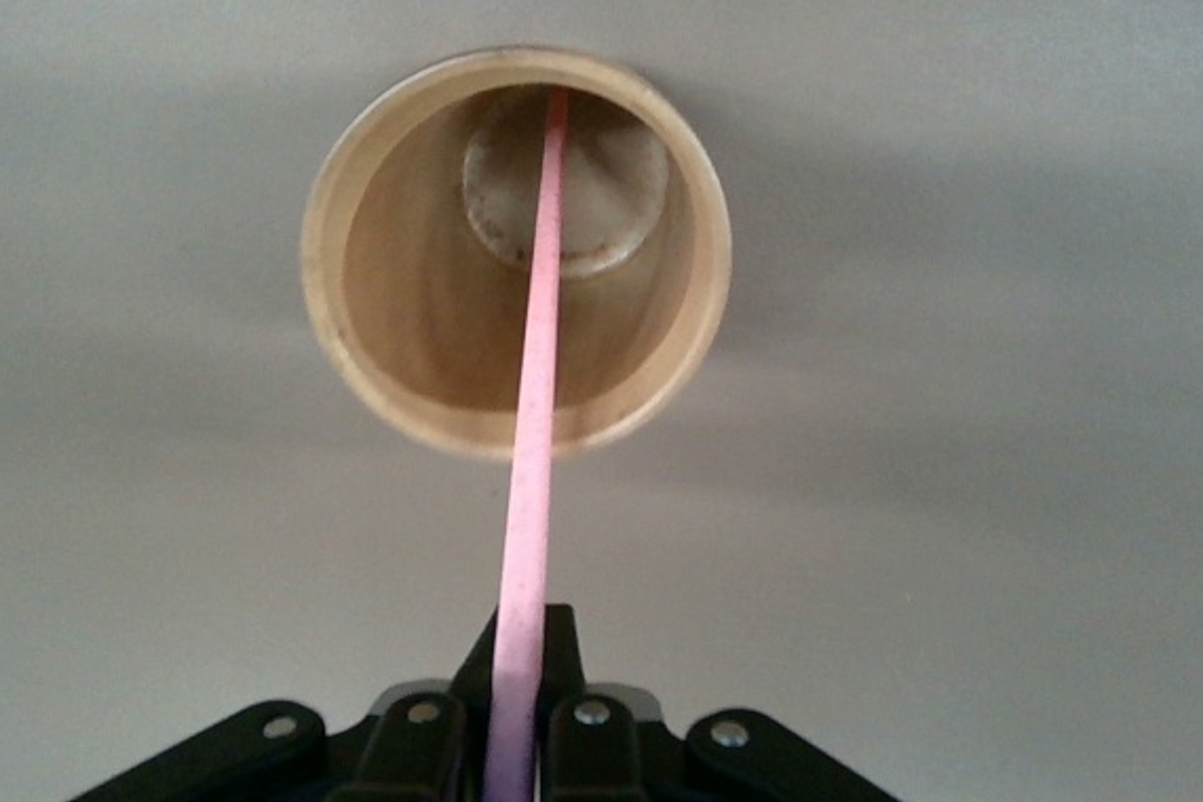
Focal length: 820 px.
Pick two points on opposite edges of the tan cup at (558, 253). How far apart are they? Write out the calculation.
Physical size ≈ 8.1 cm
Opposite edges: (302, 253), (729, 253)
Apparent size = 729 − 302 = 427 px
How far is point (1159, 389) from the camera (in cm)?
29.2
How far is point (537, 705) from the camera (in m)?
0.127
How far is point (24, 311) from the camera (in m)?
0.299
